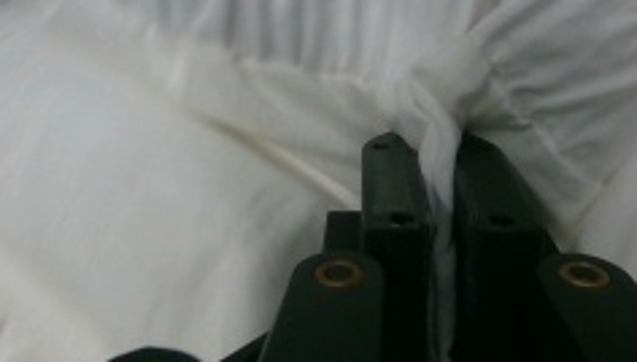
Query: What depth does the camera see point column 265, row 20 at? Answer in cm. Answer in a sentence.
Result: From the viewpoint of this photo, point column 265, row 20 is 13.4 cm away.
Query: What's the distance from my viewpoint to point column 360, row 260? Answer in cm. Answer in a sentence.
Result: The z-distance from the camera to point column 360, row 260 is 7.2 cm.
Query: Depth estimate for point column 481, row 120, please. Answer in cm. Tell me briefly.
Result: The depth at point column 481, row 120 is 10.1 cm.
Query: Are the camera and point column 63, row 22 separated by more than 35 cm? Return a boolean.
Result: false
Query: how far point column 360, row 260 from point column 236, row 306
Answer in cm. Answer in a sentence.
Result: The straight-line distance between point column 360, row 260 and point column 236, row 306 is 4.4 cm.
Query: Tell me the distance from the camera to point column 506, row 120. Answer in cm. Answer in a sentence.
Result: In this image, the depth of point column 506, row 120 is roughly 10.1 cm.
